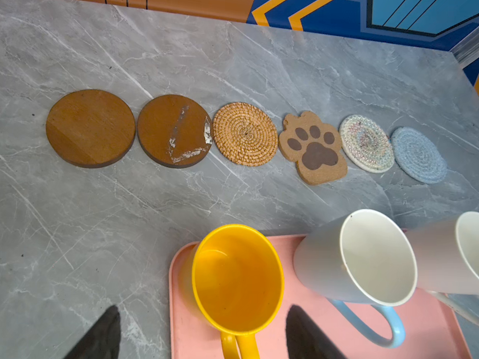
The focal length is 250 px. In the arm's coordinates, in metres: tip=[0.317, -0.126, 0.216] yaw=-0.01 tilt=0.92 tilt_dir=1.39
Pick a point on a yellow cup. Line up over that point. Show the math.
Yellow cup: pixel (236, 266)
Spot straight below the gripper: (161, 311)
Gap right in the image ~ 0.084 m
Gap up in the image ~ 0.044 m
Image right, in the arm's axes = (cos(yaw), sin(yaw)) = (cos(-0.01), sin(-0.01)) = (1.000, -0.010)
Image up, in the arm's axes = (-sin(yaw), cos(yaw)) = (0.010, 1.000)
Move = gap right * image right + gap up * image up = 0.084 * (1.000, -0.010) + 0.044 * (0.010, 1.000) = (0.084, 0.043) m
Target = tip + move = (0.317, -0.126) + (0.084, 0.043) = (0.401, -0.083) m
Length of the move = sqrt(0.084**2 + 0.043**2) = 0.094 m
Lined up before moving (within 0.02 m)? 0.094 >= 0.02, so no
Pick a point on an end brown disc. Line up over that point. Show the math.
End brown disc: pixel (89, 125)
Spot straight below the gripper: (161, 311)
Gap right in the image ~ -0.108 m
Gap up in the image ~ 0.206 m
Image right, in the arm's axes = (cos(yaw), sin(yaw)) = (cos(-0.01), sin(-0.01)) = (1.000, -0.010)
Image up, in the arm's axes = (-sin(yaw), cos(yaw)) = (0.010, 1.000)
Move = gap right * image right + gap up * image up = -0.108 * (1.000, -0.010) + 0.206 * (0.010, 1.000) = (-0.106, 0.207) m
Target = tip + move = (0.317, -0.126) + (-0.106, 0.207) = (0.211, 0.081) m
Length of the move = sqrt((-0.106)**2 + 0.207**2) = 0.233 m
Lined up before moving (within 0.02 m)? 0.233 >= 0.02, so no
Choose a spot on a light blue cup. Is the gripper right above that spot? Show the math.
Light blue cup: pixel (354, 258)
Spot straight below the gripper: (161, 311)
Gap right in the image ~ 0.221 m
Gap up in the image ~ 0.051 m
Image right, in the arm's axes = (cos(yaw), sin(yaw)) = (cos(-0.01), sin(-0.01)) = (1.000, -0.010)
Image up, in the arm's axes = (-sin(yaw), cos(yaw)) = (0.010, 1.000)
Move = gap right * image right + gap up * image up = 0.221 * (1.000, -0.010) + 0.051 * (0.010, 1.000) = (0.222, 0.049) m
Target = tip + move = (0.317, -0.126) + (0.222, 0.049) = (0.539, -0.077) m
Length of the move = sqrt(0.222**2 + 0.049**2) = 0.227 m
Lined up (within 0.02 m)? 0.227 >= 0.02, so no
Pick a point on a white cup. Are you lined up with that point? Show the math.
White cup: pixel (464, 269)
Spot straight below the gripper: (161, 311)
Gap right in the image ~ 0.303 m
Gap up in the image ~ 0.036 m
Image right, in the arm's axes = (cos(yaw), sin(yaw)) = (cos(-0.01), sin(-0.01)) = (1.000, -0.010)
Image up, in the arm's axes = (-sin(yaw), cos(yaw)) = (0.010, 1.000)
Move = gap right * image right + gap up * image up = 0.303 * (1.000, -0.010) + 0.036 * (0.010, 1.000) = (0.303, 0.033) m
Target = tip + move = (0.317, -0.126) + (0.303, 0.033) = (0.620, -0.093) m
Length of the move = sqrt(0.303**2 + 0.033**2) = 0.305 m
Lined up (within 0.02 m)? 0.305 >= 0.02, so no
